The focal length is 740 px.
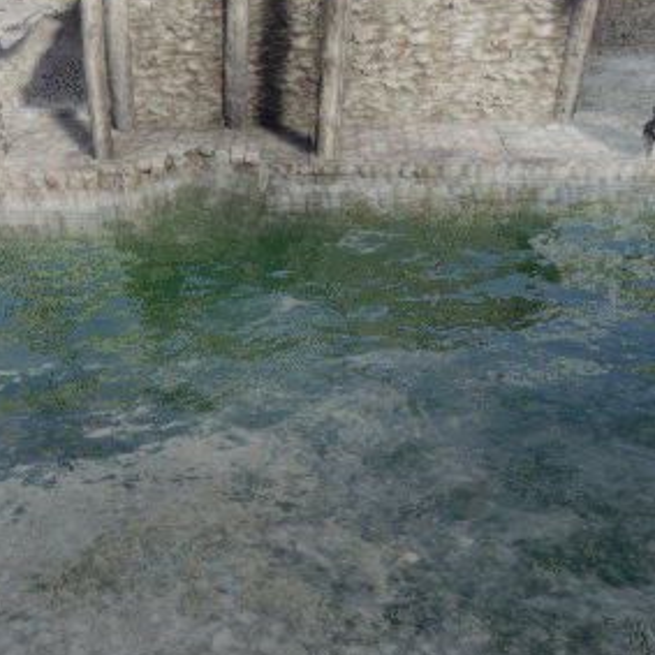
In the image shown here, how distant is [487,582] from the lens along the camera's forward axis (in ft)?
26.9

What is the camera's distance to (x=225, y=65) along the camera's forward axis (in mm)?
17599

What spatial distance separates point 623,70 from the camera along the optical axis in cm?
2218

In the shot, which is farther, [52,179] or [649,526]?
[52,179]

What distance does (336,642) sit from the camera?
286 inches

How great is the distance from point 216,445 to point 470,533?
3.58 metres

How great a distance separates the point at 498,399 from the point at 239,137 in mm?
9307

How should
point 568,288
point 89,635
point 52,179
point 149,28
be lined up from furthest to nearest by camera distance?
point 149,28, point 52,179, point 568,288, point 89,635

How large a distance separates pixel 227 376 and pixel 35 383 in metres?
3.18

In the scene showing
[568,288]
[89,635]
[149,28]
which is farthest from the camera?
[149,28]

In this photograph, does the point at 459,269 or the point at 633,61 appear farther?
the point at 633,61

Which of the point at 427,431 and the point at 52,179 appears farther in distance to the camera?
the point at 52,179

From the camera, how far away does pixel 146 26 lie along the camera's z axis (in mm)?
17379

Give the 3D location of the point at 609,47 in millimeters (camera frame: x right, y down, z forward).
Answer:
(6923, -6847, 23188)

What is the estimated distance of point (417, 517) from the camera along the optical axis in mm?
9073

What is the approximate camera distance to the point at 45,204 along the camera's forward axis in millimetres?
16086

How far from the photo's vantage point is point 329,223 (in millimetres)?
16621

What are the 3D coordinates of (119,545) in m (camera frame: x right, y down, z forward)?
(-2.50, 2.61, 8.36)

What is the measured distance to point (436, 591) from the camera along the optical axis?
8.00m

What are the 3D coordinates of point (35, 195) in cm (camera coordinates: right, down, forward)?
(-634, -280, 1599)

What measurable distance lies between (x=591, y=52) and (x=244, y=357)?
49.8 feet

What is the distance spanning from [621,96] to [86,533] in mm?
17661

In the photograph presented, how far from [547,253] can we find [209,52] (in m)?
8.44
